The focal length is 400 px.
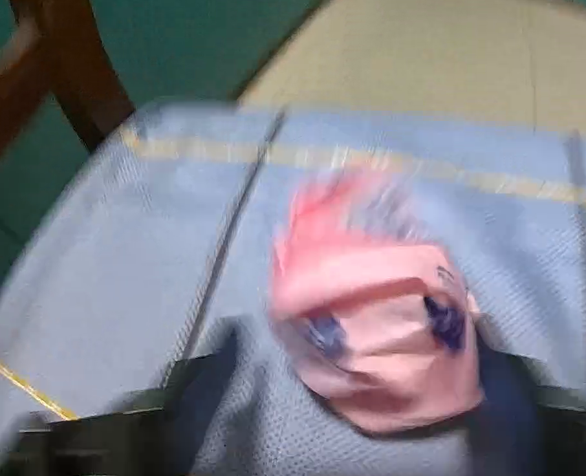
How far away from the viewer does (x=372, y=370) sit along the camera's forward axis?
9.1cm

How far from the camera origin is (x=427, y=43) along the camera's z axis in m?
1.021

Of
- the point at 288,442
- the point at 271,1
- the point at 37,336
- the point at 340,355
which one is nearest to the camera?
the point at 340,355

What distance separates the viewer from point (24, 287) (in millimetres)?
163

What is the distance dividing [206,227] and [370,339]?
0.333 feet

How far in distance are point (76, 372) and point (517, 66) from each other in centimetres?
119.2

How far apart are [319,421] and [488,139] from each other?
150mm

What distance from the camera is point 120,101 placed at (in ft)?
0.773

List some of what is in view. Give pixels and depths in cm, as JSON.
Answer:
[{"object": "pink wrapper", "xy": [380, 336], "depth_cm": 9.0}]

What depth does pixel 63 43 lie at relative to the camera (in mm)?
183

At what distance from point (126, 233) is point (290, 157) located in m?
0.087

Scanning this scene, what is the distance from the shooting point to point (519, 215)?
0.143 meters

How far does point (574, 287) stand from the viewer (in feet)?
0.398

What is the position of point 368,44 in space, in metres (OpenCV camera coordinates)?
(0.205, -0.565, 1.050)

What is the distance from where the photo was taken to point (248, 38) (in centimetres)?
86.1

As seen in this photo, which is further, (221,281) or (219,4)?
(219,4)

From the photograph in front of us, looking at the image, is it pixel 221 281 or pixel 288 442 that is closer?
pixel 288 442

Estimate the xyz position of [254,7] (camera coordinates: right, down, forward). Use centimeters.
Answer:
(-11.0, -54.2, 83.3)
